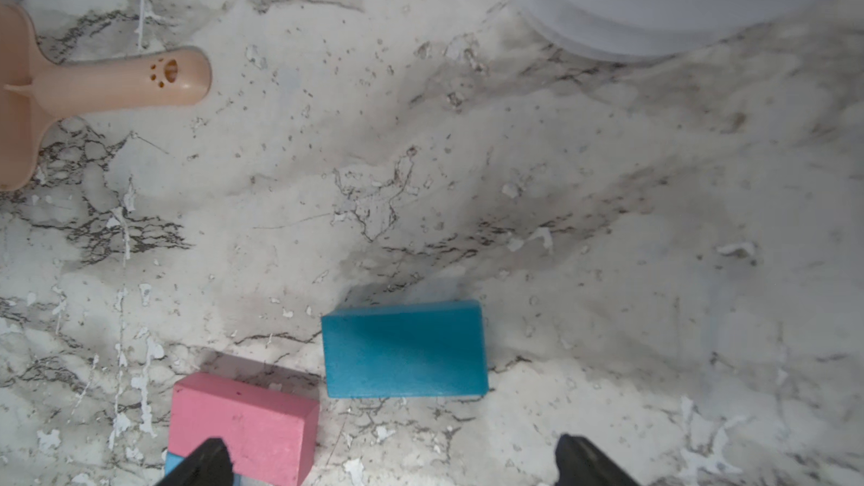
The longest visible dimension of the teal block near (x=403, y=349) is 5.8 cm.
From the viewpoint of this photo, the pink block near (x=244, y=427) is 14.6 cm away.
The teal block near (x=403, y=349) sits 13.2 cm from the camera.
